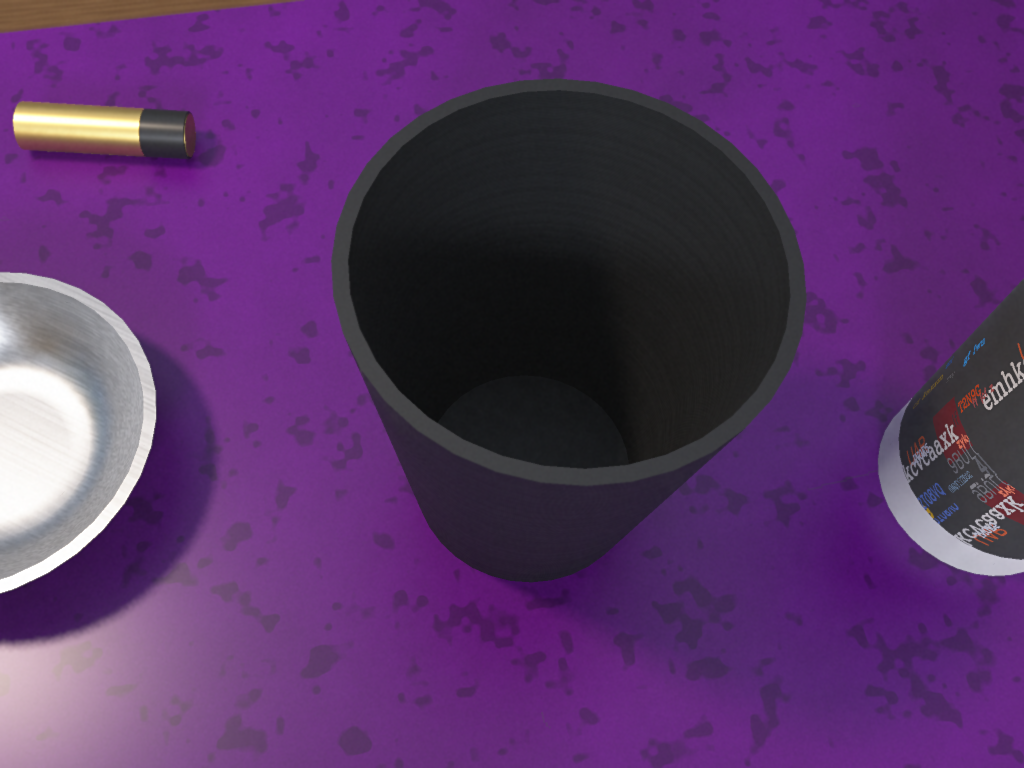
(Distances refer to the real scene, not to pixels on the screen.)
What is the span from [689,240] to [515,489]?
0.077m

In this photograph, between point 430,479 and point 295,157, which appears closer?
point 430,479

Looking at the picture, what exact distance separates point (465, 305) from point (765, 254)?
0.082 meters

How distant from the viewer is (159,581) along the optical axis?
0.270 meters

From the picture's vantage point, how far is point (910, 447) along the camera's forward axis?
276 mm

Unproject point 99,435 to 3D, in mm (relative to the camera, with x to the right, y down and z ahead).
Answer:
(-109, 14, 281)

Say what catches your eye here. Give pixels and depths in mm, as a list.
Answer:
- battery (104, 130): 315 mm

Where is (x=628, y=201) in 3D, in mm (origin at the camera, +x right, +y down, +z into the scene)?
(26, -40, 234)

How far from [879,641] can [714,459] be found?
63mm

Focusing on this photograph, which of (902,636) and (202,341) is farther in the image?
(202,341)

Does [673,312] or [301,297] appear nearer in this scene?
[673,312]

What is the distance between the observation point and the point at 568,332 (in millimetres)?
279

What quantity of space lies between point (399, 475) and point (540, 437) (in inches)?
1.55

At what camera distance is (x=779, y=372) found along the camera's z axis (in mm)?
188

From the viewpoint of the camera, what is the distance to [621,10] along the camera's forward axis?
367 mm

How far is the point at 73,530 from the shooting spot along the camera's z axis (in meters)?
0.262

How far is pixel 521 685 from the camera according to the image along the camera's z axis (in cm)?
26.4

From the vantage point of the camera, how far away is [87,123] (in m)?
0.314
